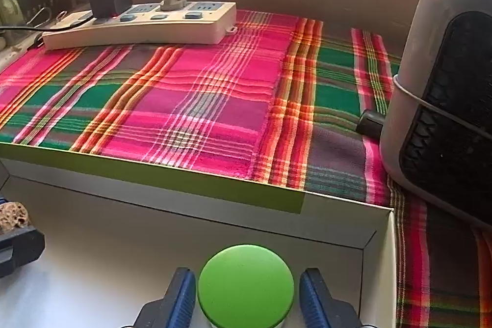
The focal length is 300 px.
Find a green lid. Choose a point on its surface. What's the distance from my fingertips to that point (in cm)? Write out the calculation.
Where the fingertips would meet: pixel (247, 283), depth ≈ 12.9 cm
Green lid: pixel (246, 289), depth ≈ 9.9 cm
Forward = object depth − fingertip depth = 9.9 − 12.9 = -3.0 cm
Right of the fingertips ≈ -0.1 cm
Down from the fingertips ≈ -0.6 cm
Total distance = √(forward² + right² + down²) = √((-3.0)² + (-0.1)² + (-0.6)²) = 3.1 cm
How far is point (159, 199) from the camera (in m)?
0.143
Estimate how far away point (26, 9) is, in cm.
33.8
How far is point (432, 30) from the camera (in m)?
0.096
